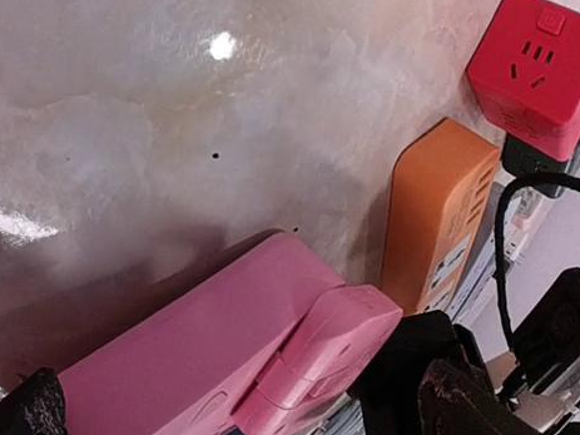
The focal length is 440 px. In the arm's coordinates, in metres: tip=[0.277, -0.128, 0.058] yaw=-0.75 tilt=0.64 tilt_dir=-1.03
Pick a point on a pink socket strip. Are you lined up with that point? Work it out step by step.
Pink socket strip: at (173, 380)
Going straight down, the gripper lands at: (138, 262)
Error right in the picture ~ -0.008 m, ignoring height (the point only appears right of the landing spot because of the viewpoint)
Error up in the picture ~ -0.017 m
Picture right, in the arm's axes = (cos(yaw), sin(yaw)) = (cos(-0.75), sin(-0.75)) = (0.732, -0.682)
Picture up, in the arm's axes = (-sin(yaw), cos(yaw)) = (0.682, 0.732)
Move = error right * picture right + error up * picture up = -0.008 * (0.732, -0.682) + (-0.017) * (0.682, 0.732) = (-0.017, -0.007) m
New position = tip + move = (0.277, -0.128) + (-0.017, -0.007) = (0.260, -0.135) m
Distance to move = sqrt((-0.017)**2 + (-0.007)**2) = 0.018 m
Lined up (within 0.02 m)? 0.018 < 0.02, so yes
